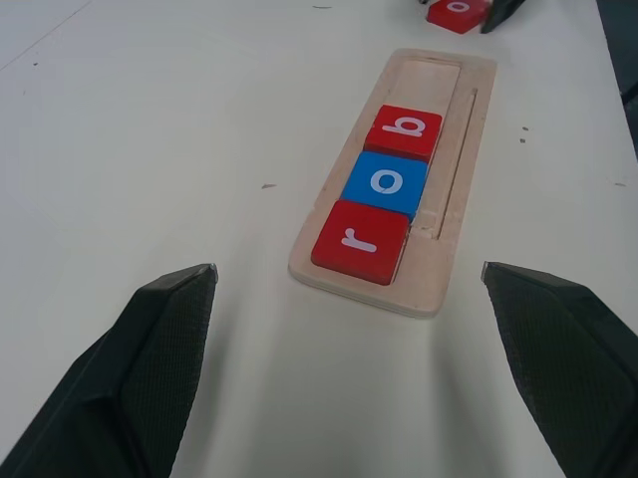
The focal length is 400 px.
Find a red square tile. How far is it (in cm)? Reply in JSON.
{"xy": [360, 243], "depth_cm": 15.2}
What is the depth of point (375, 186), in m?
0.169
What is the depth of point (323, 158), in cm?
20.2
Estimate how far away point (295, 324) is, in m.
0.149
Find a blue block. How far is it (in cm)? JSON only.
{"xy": [384, 181], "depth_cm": 17.1}
